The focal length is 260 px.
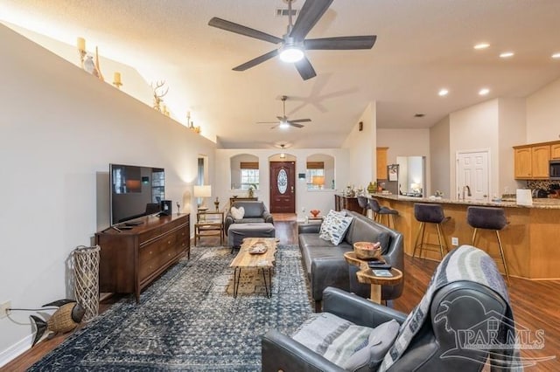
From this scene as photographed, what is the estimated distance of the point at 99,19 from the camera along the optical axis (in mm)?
2760

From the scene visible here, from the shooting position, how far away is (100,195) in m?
2.93

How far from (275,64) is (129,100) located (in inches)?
93.0

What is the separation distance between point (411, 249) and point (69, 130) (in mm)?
4969

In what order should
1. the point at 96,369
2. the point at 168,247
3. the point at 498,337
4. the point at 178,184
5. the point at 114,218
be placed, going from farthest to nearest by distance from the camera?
the point at 178,184
the point at 168,247
the point at 114,218
the point at 96,369
the point at 498,337

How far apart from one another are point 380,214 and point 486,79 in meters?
3.30

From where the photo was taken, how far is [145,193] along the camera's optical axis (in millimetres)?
3504

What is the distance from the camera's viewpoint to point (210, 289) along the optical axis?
3.09 meters

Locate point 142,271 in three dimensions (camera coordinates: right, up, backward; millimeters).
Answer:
(-1478, -915, -2799)

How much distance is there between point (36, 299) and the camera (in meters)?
2.16

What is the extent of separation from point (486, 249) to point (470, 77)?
329 cm

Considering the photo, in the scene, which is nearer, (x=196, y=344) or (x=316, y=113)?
(x=196, y=344)

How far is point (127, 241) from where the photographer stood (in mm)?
2703

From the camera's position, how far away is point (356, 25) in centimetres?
312

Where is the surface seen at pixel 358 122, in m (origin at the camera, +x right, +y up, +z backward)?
(2.22, 1.80, -7.39)

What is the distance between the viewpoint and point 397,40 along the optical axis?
354cm

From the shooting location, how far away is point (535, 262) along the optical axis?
3352 millimetres

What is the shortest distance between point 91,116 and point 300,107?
15.3 feet

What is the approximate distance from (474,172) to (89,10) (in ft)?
25.1

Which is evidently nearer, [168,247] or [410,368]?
[410,368]

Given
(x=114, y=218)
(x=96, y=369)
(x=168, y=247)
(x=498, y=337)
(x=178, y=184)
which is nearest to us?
(x=498, y=337)

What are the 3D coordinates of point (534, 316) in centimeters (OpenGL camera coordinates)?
(240, -123, -246)
